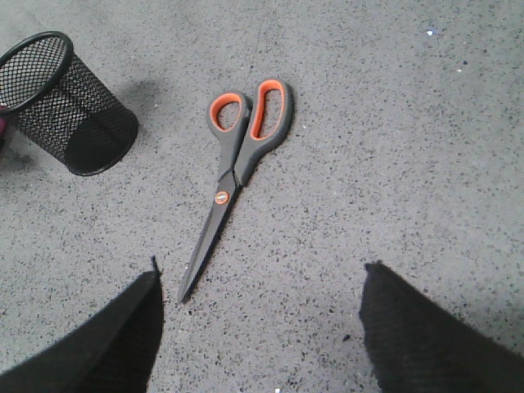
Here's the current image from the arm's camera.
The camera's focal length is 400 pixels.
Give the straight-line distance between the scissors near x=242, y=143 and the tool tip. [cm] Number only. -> 21.7
